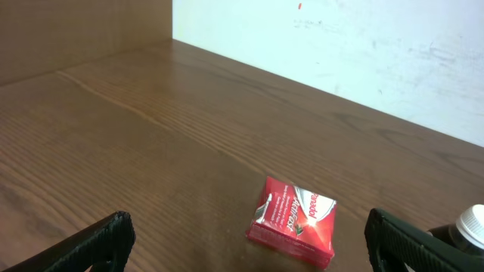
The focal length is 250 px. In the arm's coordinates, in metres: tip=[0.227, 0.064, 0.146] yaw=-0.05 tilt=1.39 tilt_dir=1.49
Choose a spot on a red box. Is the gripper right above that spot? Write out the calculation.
Red box: pixel (293, 221)
Spot straight below the gripper: below the image
Error right in the image ≈ 0.073 m
Error up in the image ≈ 0.093 m
Image right, in the arm's axes = (cos(yaw), sin(yaw)) = (cos(-0.05), sin(-0.05)) = (0.999, -0.050)
Image up, in the arm's axes = (-sin(yaw), cos(yaw)) = (0.050, 0.999)
Move = error right · image right + error up · image up = 0.073 · (0.999, -0.050) + 0.093 · (0.050, 0.999) = (0.078, 0.089) m
New position = tip + move = (0.227, 0.064) + (0.078, 0.089) = (0.305, 0.153) m
Distance to move = √(0.078² + 0.089²) = 0.118 m
Lined up (within 0.02 m)? 0.118 ≥ 0.02, so no
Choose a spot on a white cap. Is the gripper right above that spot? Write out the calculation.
White cap: pixel (470, 223)
Spot straight below the gripper: below the image
Error right in the image ≈ 0.189 m
Error up in the image ≈ 0.058 m
Image right, in the arm's axes = (cos(yaw), sin(yaw)) = (cos(-0.05), sin(-0.05)) = (0.999, -0.050)
Image up, in the arm's axes = (-sin(yaw), cos(yaw)) = (0.050, 0.999)
Move = error right · image right + error up · image up = 0.189 · (0.999, -0.050) + 0.058 · (0.050, 0.999) = (0.192, 0.048) m
New position = tip + move = (0.227, 0.064) + (0.192, 0.048) = (0.419, 0.112) m
Distance to move = √(0.192² + 0.048²) = 0.198 m
Lined up (within 0.02 m)? 0.198 ≥ 0.02, so no
